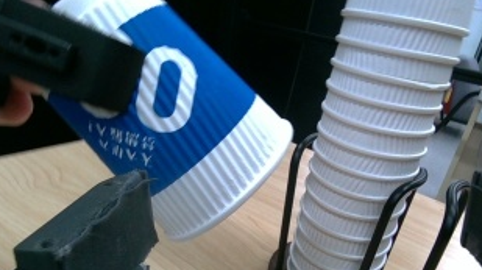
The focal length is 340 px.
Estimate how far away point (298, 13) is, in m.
1.32
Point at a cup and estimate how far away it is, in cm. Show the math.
Pixel: (198, 133)
Endpoints: (98, 154), (206, 46)
Apparent span = √((206 − 98)² + (154 − 46)²) = 153 px
Physical span ≈ 5.9 cm
Distance from the camera = focal length × physical span ÷ apparent span = 340 × 5.9 ÷ 153 = 13.1 cm
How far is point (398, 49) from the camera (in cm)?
18.8
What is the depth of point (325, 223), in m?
0.24
